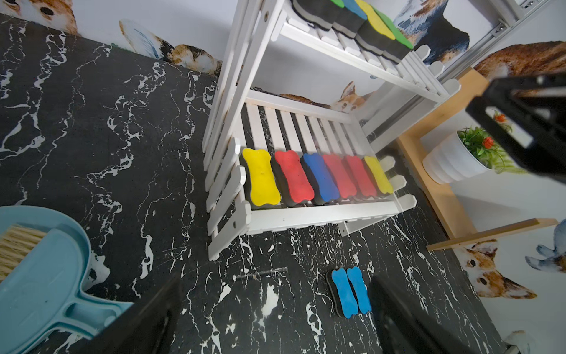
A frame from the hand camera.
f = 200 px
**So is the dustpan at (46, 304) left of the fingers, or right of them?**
left

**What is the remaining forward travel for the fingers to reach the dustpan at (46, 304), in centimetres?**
5.8 cm

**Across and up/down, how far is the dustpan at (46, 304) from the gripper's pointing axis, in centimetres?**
23.1 cm to the left; 11.1 cm down

